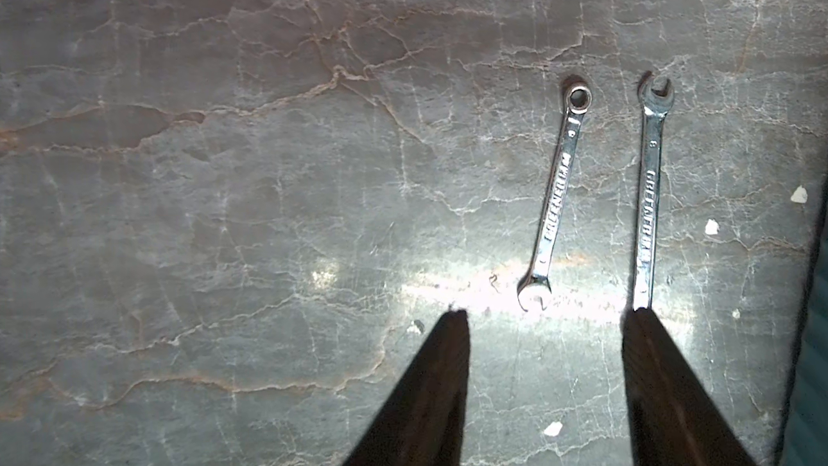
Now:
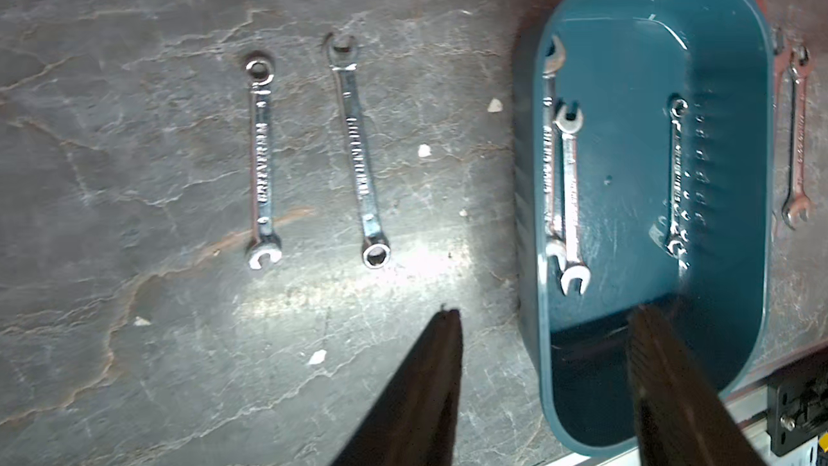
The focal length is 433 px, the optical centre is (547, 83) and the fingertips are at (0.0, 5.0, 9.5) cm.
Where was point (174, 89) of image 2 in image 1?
[499, 98]
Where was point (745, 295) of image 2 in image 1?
out of view
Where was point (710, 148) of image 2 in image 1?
out of view
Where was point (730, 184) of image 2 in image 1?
out of view
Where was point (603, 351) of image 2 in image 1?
out of view
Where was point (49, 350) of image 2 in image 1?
[339, 329]
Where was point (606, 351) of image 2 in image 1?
out of view
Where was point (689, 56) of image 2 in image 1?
out of view
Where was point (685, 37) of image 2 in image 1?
out of view
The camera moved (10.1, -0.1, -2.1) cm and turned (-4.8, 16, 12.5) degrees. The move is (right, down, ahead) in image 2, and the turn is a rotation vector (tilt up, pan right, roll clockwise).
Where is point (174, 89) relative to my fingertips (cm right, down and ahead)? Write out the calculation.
Same point in image 1: (499, 98)
Lens distortion: small
Without the rotation = (499, 98) rotated by (4.8, -16, -12.5) degrees = (371, 86)
Parallax in x = 371 - 174 = 197 px
Pixels from centre = 371 - 547 = -176 px
Depth = (focal length × move right - pixels from centre × move ahead) / parallax = (433 × 10.1 - (-176) × (-2.1)) / 197 = (4373.3 - 369.6) / 197 = 4003.7 / 197 = 20.3 cm
Right of the camera = (x - centre x) × depth / focal length = (174 - 547) × 20.3 / 433 = -17.5 cm
Down from the camera = (y - centre y) × depth / focal length = (89 - 83) × 20.3 / 433 = 0.3 cm
From the fingertips = (right, down, depth) - fingertips = (-17.5, 0.3, 20.3) - (0.0, 5.0, 9.5) = (-17.5, -4.7, 10.8) cm
Between the fingers? no
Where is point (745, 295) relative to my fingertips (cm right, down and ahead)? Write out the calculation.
Same point in image 1: out of view, so can't triangulate
Depth ≈ 29.8 cm
Right of the camera ≈ 13.7 cm
Down from the camera ≈ 13.7 cm
From the fingertips = (right, down, depth) - fingertips = (13.7, 13.7, 29.8) - (0.0, 5.0, 9.5) = (13.7, 8.7, 20.3) cm
Between the fingers? no
